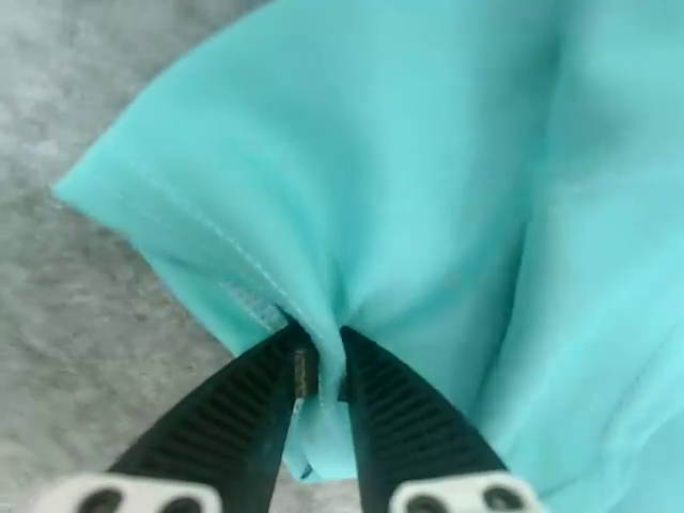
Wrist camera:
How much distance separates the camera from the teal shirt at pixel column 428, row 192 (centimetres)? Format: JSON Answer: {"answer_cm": 10.1}
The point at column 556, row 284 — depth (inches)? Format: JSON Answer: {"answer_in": 4.3}
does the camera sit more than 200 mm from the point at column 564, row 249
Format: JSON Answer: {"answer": false}
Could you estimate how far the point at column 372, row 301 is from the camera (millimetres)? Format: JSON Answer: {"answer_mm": 116}
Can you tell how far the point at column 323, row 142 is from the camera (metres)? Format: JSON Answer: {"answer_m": 0.095}
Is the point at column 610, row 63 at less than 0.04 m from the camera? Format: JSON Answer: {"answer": false}
